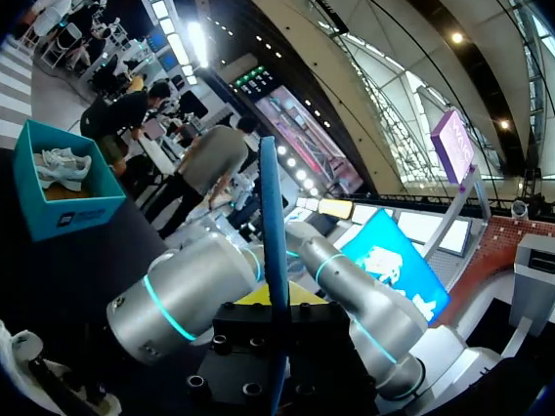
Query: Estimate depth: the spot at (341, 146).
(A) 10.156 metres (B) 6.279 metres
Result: (B) 6.279 metres
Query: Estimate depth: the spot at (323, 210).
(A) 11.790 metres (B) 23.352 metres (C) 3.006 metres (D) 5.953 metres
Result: (D) 5.953 metres
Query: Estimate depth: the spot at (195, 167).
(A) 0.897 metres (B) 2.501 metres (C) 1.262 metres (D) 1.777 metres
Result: (D) 1.777 metres
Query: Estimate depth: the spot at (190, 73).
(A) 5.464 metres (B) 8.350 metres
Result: (A) 5.464 metres
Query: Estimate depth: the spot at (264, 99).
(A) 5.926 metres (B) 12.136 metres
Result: (A) 5.926 metres
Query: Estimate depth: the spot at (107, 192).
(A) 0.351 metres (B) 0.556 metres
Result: (B) 0.556 metres
